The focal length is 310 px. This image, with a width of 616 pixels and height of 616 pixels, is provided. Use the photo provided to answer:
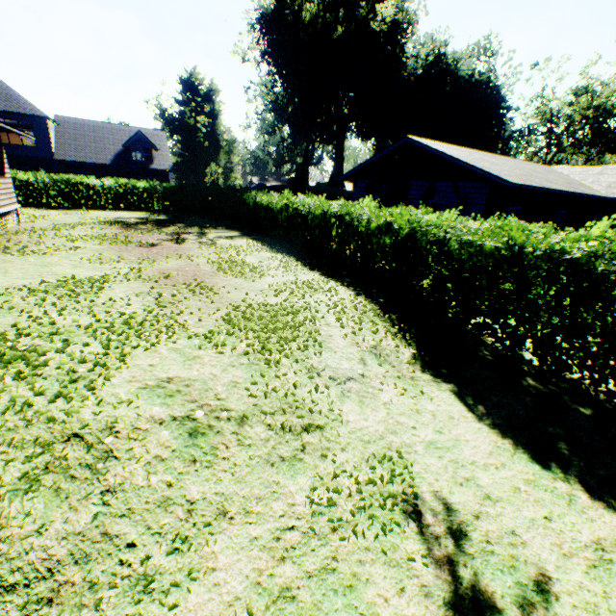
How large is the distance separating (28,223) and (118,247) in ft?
29.8

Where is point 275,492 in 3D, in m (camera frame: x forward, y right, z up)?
(3.77, -0.39, -2.26)

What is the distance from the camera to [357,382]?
217 inches

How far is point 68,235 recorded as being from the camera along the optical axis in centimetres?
1405

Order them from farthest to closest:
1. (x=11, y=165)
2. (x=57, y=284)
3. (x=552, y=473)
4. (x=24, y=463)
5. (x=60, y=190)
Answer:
(x=11, y=165) > (x=60, y=190) > (x=57, y=284) > (x=552, y=473) > (x=24, y=463)

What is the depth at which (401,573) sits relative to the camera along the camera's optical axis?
3.12 metres

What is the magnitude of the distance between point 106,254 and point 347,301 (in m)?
9.34

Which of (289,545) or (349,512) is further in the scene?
(349,512)

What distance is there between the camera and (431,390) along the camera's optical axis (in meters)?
6.03

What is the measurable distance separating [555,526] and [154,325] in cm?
672

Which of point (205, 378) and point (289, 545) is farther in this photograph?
point (205, 378)

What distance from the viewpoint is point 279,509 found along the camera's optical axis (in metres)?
3.62

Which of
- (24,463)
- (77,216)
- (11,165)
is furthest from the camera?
(11,165)

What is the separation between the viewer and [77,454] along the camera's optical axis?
343 cm

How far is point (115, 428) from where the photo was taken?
12.2ft

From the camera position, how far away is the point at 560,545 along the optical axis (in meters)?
3.50

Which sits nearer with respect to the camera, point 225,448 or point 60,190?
point 225,448

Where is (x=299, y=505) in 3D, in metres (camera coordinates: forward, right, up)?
(3.69, -0.10, -2.37)

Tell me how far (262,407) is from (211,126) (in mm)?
76691

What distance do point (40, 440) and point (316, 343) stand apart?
4218mm

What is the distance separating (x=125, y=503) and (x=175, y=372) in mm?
1809

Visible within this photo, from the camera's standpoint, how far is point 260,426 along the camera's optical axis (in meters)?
4.28

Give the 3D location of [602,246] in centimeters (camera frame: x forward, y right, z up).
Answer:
(533, 509, 106)
